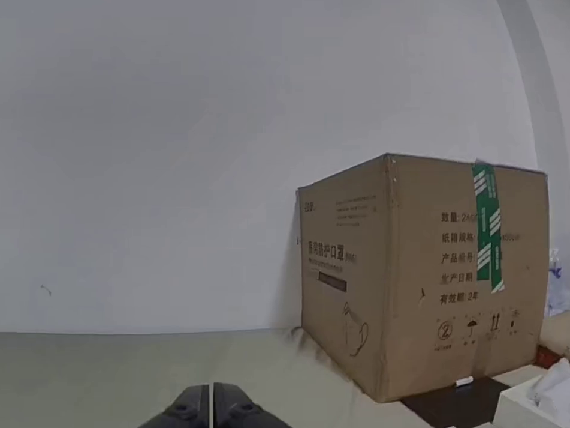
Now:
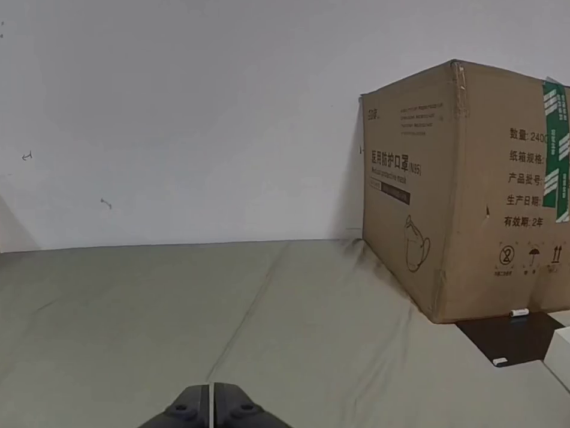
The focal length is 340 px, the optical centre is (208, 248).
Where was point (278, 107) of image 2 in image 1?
[219, 201]
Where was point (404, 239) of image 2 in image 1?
[342, 325]
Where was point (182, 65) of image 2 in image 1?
[129, 156]
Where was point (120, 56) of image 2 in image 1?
[70, 142]
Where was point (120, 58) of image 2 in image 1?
[70, 144]
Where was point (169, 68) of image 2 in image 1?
[117, 158]
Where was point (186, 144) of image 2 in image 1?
[129, 234]
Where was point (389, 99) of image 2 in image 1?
[324, 192]
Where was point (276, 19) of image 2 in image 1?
[220, 115]
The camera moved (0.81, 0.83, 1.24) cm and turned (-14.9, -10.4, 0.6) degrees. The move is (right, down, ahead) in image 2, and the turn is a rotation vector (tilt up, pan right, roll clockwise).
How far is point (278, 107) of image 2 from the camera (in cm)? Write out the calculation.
Same point in image 1: (219, 201)
Lens distortion: too large to triangulate
Depth: about 105.7 cm
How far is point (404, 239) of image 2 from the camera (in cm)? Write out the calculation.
Same point in image 1: (342, 325)
Lens distortion: too large to triangulate
Depth: about 75.1 cm
